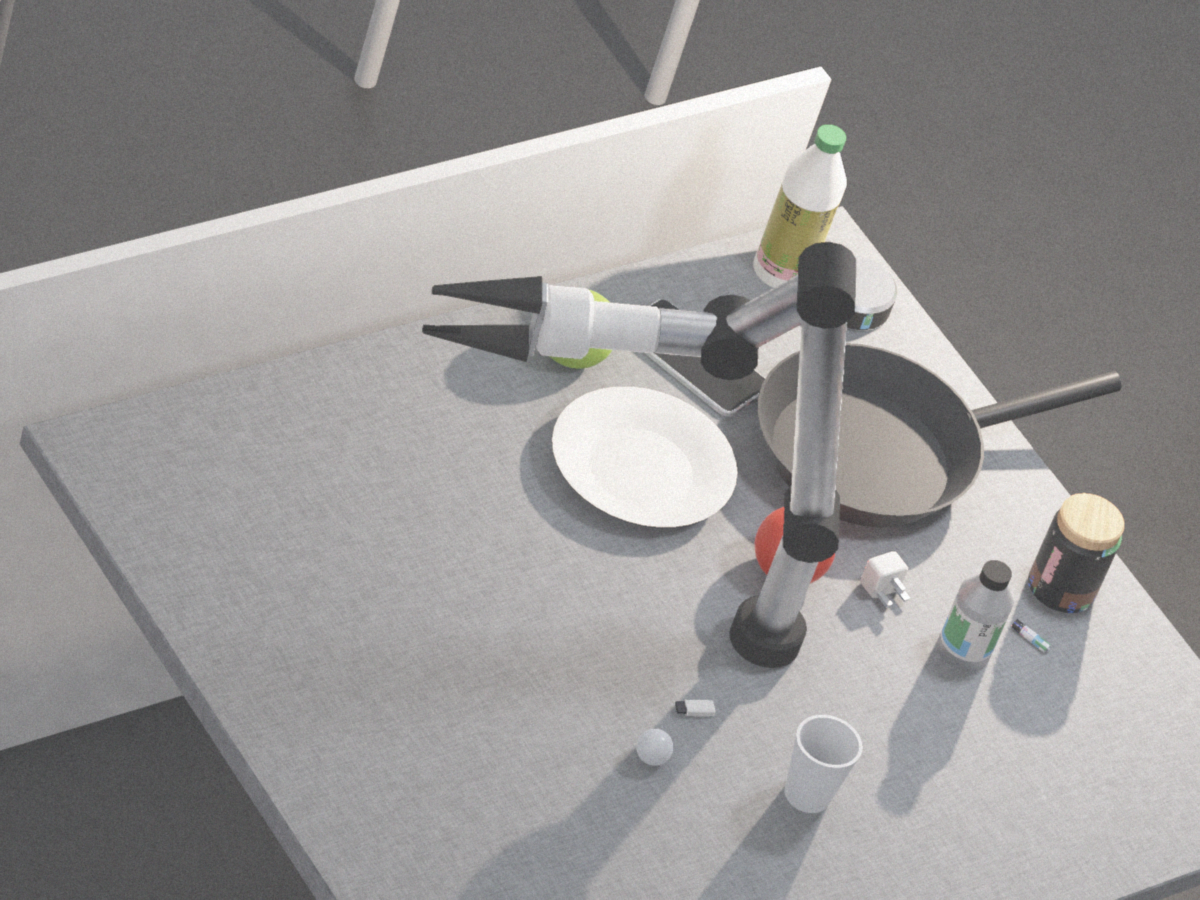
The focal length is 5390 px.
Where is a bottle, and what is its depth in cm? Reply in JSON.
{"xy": [977, 618], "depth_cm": 531.1}
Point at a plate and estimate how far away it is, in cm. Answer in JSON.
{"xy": [644, 456], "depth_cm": 545.9}
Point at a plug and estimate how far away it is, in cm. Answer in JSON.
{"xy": [695, 707], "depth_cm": 523.3}
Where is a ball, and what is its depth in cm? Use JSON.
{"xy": [654, 747], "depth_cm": 515.6}
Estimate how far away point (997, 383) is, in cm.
664.5
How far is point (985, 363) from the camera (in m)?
6.665
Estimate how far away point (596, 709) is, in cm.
521.3
